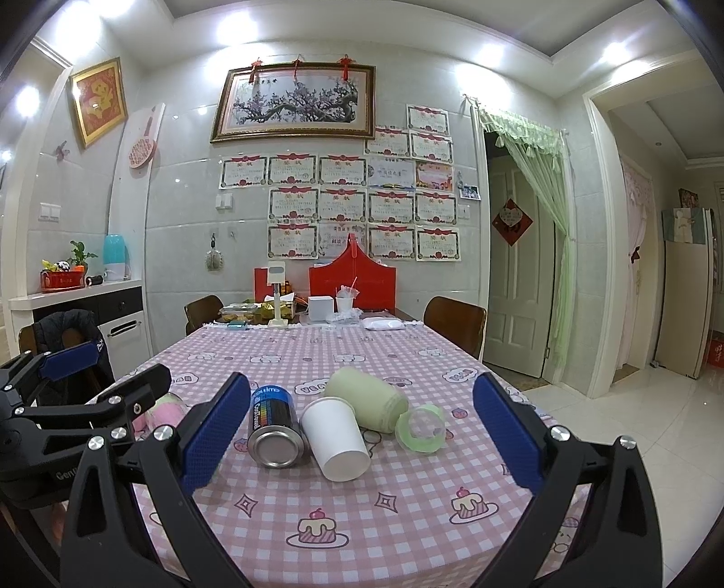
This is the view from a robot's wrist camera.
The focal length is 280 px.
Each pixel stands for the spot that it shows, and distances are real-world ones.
distance the spot at (595, 280) to the spot at (510, 262) = 2.7 feet
sensor-to-spot at (583, 172) distance = 5.0 feet
closer to camera (the spot at (446, 230) vs the spot at (238, 471)) = the spot at (238, 471)
depth of the spot at (595, 280) = 5.1 feet
deeper object, the spot at (510, 262) vs the spot at (182, 122) = the spot at (510, 262)
